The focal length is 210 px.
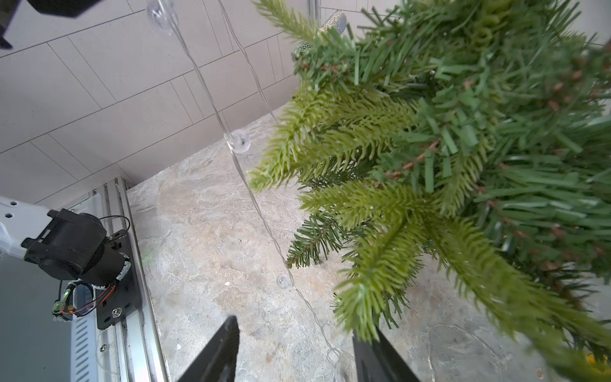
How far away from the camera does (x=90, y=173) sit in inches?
23.96

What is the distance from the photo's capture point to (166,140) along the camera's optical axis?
2.200 feet

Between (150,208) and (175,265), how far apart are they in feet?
0.653

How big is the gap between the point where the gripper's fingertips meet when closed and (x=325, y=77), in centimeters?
10.8

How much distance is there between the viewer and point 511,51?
8.6 cm

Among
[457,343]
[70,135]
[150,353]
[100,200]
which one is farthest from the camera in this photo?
[100,200]

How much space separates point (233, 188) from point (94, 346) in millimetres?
369

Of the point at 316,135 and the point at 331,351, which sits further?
the point at 331,351

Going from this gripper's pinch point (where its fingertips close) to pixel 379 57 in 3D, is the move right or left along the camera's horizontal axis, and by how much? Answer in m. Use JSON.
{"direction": "right", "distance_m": 0.038}

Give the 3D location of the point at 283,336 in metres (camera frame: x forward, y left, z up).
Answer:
(0.333, 0.020, -0.195)

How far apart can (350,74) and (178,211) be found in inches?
21.12

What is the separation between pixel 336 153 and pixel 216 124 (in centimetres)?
71.8

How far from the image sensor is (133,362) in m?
0.345

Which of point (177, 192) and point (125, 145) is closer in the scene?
point (177, 192)

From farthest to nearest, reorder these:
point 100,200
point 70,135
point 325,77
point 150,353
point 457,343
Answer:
point 100,200
point 70,135
point 150,353
point 457,343
point 325,77

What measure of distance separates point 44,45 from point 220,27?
1.204ft

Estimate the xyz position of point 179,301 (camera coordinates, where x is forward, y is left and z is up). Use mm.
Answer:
(393, 213, -170)

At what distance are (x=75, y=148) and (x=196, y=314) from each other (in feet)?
1.779

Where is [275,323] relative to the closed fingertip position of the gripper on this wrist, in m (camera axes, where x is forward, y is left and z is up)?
(0.250, 0.034, -0.132)

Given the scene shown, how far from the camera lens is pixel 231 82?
2.212 feet

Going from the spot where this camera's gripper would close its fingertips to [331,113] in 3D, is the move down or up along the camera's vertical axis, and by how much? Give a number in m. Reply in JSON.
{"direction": "up", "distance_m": 0.092}

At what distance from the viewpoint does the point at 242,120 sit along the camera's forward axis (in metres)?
0.767

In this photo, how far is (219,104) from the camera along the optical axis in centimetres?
69.3

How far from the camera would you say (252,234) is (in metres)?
0.455

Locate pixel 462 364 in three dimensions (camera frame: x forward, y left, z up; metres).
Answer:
(0.279, -0.219, -0.197)

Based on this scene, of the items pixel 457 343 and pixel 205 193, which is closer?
pixel 457 343

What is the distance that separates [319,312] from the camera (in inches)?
13.59
